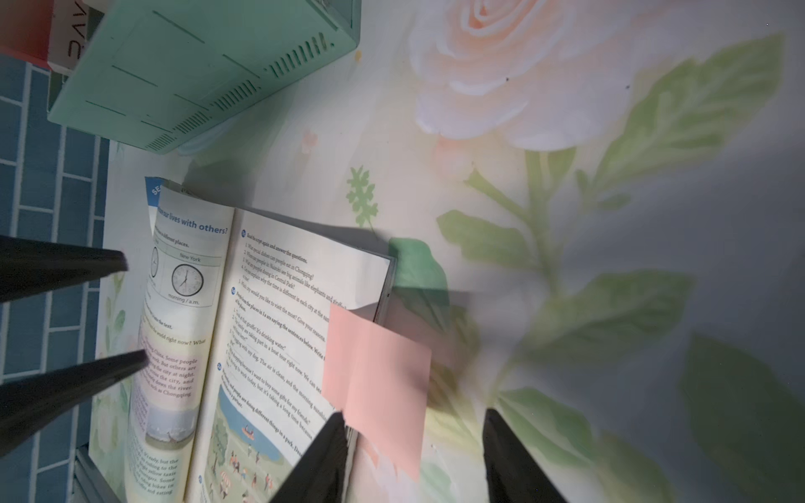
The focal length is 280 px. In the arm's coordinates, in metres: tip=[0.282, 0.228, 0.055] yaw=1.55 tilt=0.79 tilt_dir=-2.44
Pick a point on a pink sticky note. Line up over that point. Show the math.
Pink sticky note: pixel (375, 364)
Going straight down, the gripper lands at: (457, 381)
Offset right in the picture ≈ -0.031 m
Offset up in the picture ≈ 0.007 m
Picture right, in the arm's axes = (cos(yaw), sin(yaw)) = (cos(1.55), sin(1.55)) = (0.021, 1.000)
Picture up, in the arm's axes = (-sin(yaw), cos(yaw)) = (-1.000, 0.021)
Move = offset right × picture right + offset up × picture up = -0.031 × (0.021, 1.000) + 0.007 × (-1.000, 0.021) = (-0.008, -0.031) m
New position = tip + move = (0.282, 0.228) + (-0.008, -0.031) = (0.274, 0.197) m
Distance to move = √((-0.008)² + (-0.031)²) = 0.032 m
Lined up before the move (within 0.02 m)? 0.032 ≥ 0.02, so no
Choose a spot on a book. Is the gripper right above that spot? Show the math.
Book: pixel (230, 411)
Going straight down, the gripper lands at: (457, 381)
Offset right in the picture ≈ -0.181 m
Offset up in the picture ≈ -0.050 m
Picture right, in the arm's axes = (cos(yaw), sin(yaw)) = (cos(1.55), sin(1.55)) = (0.021, 1.000)
Picture up, in the arm's axes = (-sin(yaw), cos(yaw)) = (-1.000, 0.021)
Move = offset right × picture right + offset up × picture up = -0.181 × (0.021, 1.000) + (-0.050) × (-1.000, 0.021) = (0.046, -0.182) m
New position = tip + move = (0.282, 0.228) + (0.046, -0.182) = (0.328, 0.046) m
Distance to move = √(0.046² + (-0.182)²) = 0.188 m
Lined up (within 0.02 m)? 0.188 ≥ 0.02, so no
